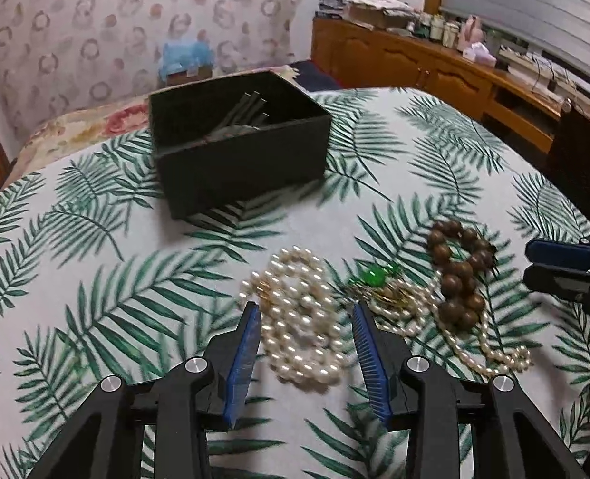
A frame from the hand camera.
Camera-to-spot at [473, 111] range?
[A] 58.3 centimetres
[B] 104.4 centimetres
[C] 32.6 centimetres
-> B
Depth of the spot at [346, 49] from the viewer?
[A] 48.9 centimetres
[B] 89.4 centimetres
[C] 163.3 centimetres
[D] 298.3 centimetres
-> C
Which is farther away in this picture, the spot at [380, 80] or the spot at [472, 303]?
[A] the spot at [380, 80]
[B] the spot at [472, 303]
-> A
Estimate depth: the spot at [501, 282].
[A] 17.0 centimetres
[B] 11.6 centimetres
-> A
Identify the one closer to the camera: the spot at [223, 411] or the spot at [253, 420].
[A] the spot at [253, 420]
[B] the spot at [223, 411]
-> B
how far the spot at [501, 282] from the spot at [380, 80]
[A] 369.5 centimetres
[B] 168.1 centimetres
-> B
